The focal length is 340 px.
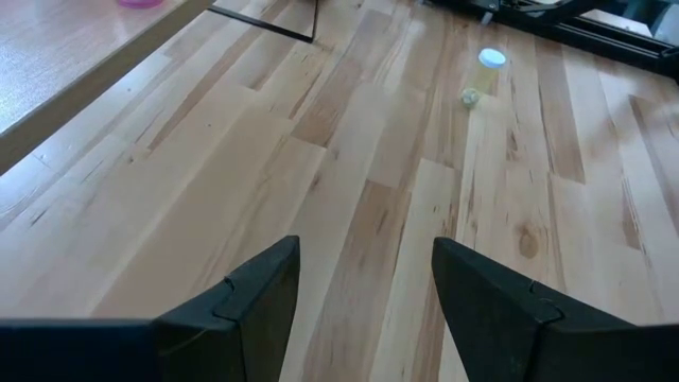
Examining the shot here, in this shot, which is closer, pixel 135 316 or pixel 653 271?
pixel 135 316

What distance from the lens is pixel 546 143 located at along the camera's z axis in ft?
1.25

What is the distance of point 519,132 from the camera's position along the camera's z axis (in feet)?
1.26

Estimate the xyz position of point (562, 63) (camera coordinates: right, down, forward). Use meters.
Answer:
(0.322, -0.191, 0.496)

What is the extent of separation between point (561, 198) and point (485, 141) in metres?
0.09

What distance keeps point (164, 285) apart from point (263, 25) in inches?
13.10

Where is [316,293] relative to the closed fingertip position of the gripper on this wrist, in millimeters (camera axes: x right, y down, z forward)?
(-28, 52, 135)

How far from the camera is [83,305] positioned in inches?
8.47

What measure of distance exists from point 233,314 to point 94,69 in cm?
13.1

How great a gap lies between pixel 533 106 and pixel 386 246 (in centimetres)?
28.7

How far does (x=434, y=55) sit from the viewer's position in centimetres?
44.7

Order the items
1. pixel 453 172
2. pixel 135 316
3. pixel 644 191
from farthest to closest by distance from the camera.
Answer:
pixel 644 191 → pixel 453 172 → pixel 135 316

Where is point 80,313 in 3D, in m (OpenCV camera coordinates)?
(-0.164, 0.075, 0.213)

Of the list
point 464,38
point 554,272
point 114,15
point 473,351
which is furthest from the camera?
point 464,38

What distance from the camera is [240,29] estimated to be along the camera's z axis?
16.17 inches

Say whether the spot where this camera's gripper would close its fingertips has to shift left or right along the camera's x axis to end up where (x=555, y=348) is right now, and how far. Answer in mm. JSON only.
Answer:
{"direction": "right", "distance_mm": 25}

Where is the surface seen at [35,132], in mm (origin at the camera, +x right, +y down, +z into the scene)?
(-109, -22, 121)

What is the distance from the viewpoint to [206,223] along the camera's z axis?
261 millimetres

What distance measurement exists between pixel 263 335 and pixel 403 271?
0.21 meters

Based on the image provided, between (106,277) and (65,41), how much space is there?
15.3 cm

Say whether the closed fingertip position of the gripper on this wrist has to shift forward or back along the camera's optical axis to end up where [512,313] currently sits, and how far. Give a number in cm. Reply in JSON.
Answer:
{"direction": "back", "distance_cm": 4.2}

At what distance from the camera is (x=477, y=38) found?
1.621 feet

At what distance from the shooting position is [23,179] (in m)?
0.26

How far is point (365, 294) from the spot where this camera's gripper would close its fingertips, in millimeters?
150

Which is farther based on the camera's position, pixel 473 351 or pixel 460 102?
pixel 460 102

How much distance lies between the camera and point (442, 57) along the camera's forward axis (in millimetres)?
449

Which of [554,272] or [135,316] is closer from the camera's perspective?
[135,316]
